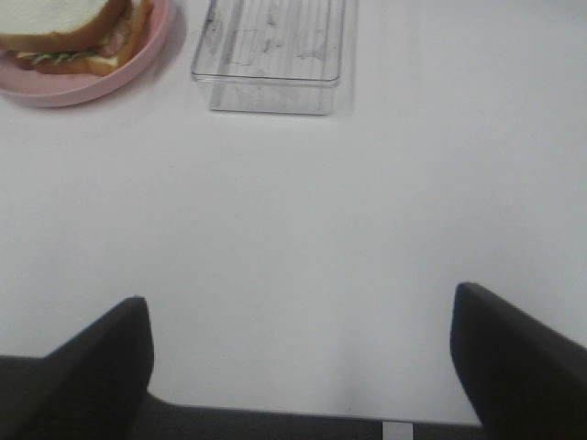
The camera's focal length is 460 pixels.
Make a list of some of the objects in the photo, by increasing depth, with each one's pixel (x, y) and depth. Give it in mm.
1. sandwich: [50, 37], 425 mm
2. pink plate: [34, 88], 456 mm
3. clear plastic container: [277, 56], 478 mm

